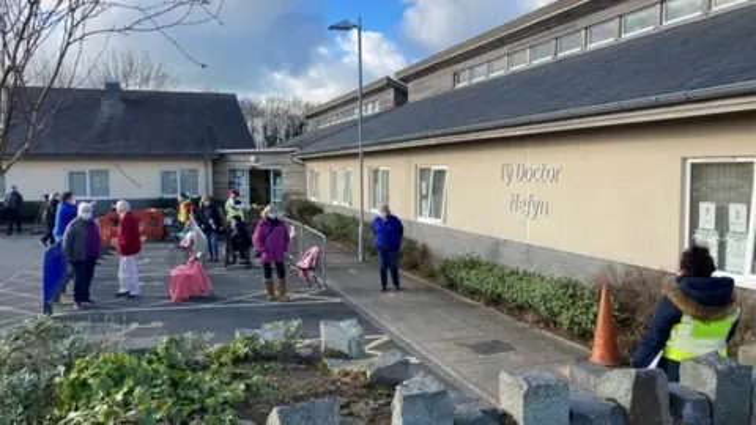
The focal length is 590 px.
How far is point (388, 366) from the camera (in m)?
3.869
